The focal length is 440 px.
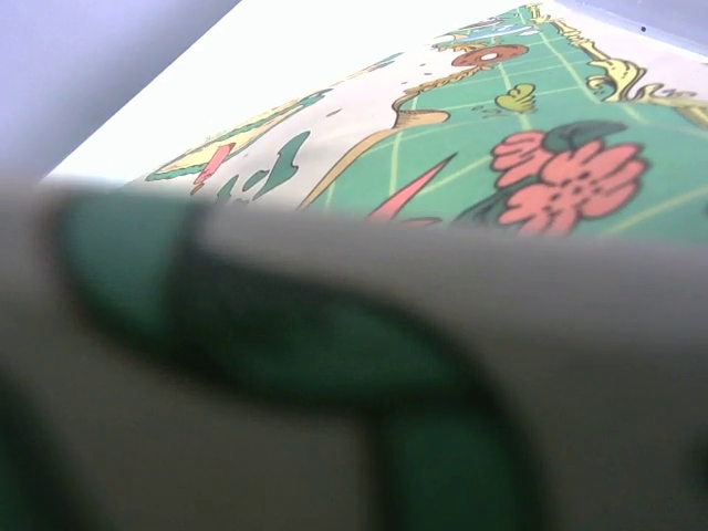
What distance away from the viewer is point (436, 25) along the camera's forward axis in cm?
49.4

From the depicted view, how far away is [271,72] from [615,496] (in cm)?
55.1

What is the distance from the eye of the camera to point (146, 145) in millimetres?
503

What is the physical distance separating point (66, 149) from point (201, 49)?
22.5 centimetres

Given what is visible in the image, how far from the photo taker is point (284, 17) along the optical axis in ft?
1.820

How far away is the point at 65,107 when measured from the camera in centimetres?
54.5

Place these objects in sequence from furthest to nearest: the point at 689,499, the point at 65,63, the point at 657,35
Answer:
the point at 65,63 > the point at 657,35 > the point at 689,499

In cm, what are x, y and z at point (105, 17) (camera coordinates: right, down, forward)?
(-29.8, -29.9, 52.1)

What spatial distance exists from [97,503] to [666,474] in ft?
0.164

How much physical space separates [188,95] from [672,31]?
532mm

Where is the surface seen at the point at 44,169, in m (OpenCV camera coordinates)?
(-0.403, -0.124, 0.566)

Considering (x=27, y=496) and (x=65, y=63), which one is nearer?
(x=27, y=496)

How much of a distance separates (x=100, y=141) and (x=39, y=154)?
101 millimetres

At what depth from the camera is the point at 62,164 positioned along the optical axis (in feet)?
1.708

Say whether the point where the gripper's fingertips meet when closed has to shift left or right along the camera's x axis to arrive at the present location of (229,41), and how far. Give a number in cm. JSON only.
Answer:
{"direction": "left", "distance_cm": 15.4}

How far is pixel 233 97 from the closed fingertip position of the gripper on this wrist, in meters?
0.439

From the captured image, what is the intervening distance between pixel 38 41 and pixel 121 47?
92mm

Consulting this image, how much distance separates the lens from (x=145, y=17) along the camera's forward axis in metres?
0.553

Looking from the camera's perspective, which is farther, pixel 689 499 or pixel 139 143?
pixel 139 143

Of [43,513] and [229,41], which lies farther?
[229,41]

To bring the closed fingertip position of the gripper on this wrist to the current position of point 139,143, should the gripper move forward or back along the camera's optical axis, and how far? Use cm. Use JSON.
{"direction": "forward", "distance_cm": 35.7}

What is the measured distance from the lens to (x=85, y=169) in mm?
504

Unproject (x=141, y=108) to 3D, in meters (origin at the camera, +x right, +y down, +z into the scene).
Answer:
(-0.260, -0.191, 0.533)

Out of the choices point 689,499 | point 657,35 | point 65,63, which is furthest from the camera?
point 65,63

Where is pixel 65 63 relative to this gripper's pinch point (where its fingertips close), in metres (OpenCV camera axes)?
(-0.341, -0.260, 0.369)

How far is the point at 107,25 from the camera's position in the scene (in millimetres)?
528

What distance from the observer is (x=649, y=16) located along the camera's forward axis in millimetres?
447
